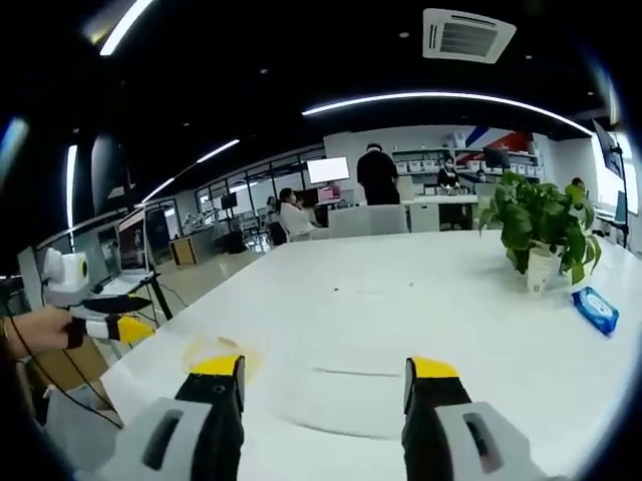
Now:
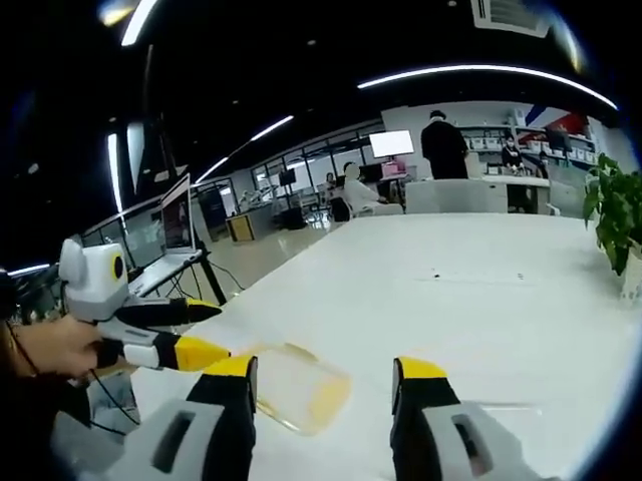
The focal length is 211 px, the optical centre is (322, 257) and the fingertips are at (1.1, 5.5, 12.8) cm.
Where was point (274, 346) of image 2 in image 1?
[212, 341]
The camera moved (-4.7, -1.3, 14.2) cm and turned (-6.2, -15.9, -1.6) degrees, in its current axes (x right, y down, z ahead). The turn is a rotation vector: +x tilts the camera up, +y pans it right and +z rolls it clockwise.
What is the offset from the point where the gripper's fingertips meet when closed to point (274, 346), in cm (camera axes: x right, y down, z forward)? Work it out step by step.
Match in image 1: (212, 341)
Lens distortion: too large to triangulate
Estimated depth ~ 33.8 cm
Right of the camera ~ -8.4 cm
Down from the camera ~ 15.5 cm
From the fingertips = (right, down, depth) - fingertips = (-8.4, 15.5, 33.8) - (1.1, 5.5, 12.8) = (-9.5, 10.0, 21.0) cm
Between the fingers? no
